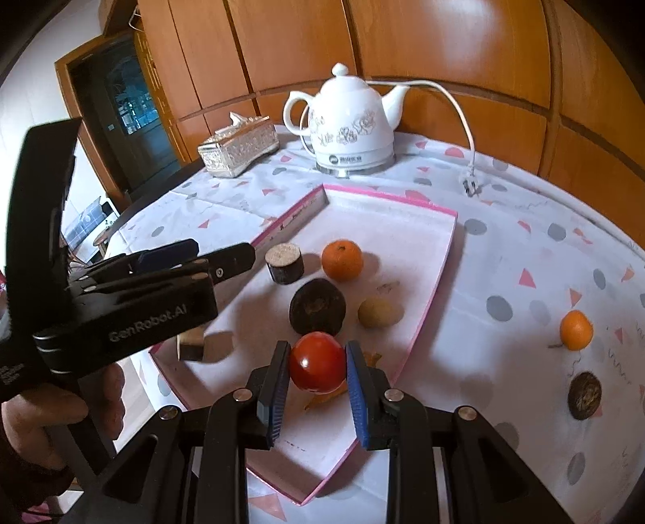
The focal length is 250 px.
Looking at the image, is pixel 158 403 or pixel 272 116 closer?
pixel 158 403

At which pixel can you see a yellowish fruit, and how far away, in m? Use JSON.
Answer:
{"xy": [377, 313], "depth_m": 0.186}

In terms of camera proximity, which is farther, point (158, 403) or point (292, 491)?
point (158, 403)

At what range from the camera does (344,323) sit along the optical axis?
20.6 centimetres

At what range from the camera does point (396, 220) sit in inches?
11.12

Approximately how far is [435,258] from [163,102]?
2.56m

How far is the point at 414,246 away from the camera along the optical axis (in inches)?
9.84

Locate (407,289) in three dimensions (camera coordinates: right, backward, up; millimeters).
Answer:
(82, -216, -7)

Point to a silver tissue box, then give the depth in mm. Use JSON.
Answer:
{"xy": [237, 151], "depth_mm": 474}

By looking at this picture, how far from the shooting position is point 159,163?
9.743 ft

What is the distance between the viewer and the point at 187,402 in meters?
0.17

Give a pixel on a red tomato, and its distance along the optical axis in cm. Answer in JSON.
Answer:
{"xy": [318, 362], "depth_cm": 10.6}

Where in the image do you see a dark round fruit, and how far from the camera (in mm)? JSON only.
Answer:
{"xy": [317, 306], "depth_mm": 191}

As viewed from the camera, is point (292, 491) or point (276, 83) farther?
point (276, 83)

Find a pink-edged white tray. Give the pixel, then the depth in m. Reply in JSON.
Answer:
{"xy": [427, 258], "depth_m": 0.235}

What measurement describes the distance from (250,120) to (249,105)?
0.21 m

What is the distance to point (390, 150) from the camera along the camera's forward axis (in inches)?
14.99

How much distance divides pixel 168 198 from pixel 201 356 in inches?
20.13

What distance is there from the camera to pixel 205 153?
484 millimetres

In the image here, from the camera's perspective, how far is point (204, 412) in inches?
2.76

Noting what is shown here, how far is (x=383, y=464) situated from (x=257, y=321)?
161 mm

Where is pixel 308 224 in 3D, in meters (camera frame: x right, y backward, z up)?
(-0.011, -0.311, 0.073)

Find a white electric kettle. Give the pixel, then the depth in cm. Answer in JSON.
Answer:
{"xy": [351, 129], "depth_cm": 32.6}
